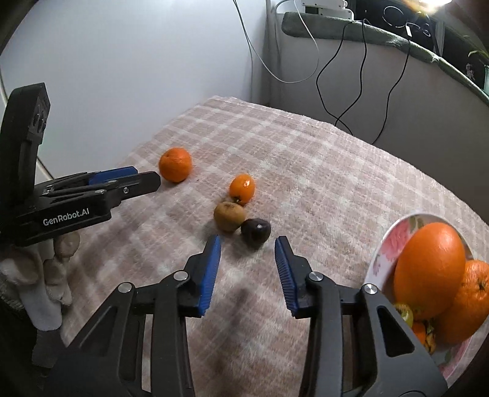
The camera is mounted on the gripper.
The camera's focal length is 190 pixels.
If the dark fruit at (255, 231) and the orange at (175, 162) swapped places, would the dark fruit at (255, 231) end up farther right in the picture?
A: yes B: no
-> B
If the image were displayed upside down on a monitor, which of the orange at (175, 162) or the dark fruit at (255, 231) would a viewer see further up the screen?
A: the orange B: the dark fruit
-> B
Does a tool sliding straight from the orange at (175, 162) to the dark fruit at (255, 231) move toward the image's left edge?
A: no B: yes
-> A
